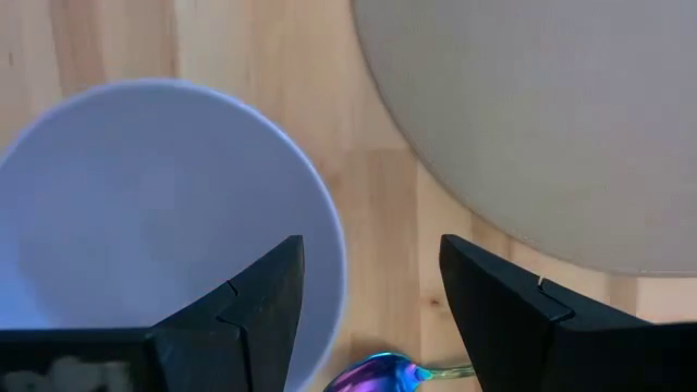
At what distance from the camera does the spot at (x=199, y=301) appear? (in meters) Roughly 0.066 m.
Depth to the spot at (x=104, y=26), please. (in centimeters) Looks like 20.0 cm.
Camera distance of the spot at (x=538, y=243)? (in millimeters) Approximately 205 mm.
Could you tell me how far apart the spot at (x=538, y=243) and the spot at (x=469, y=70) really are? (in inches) Estimated: 4.2 in.
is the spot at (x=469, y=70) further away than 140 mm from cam yes
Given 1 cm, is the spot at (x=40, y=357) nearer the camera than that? no
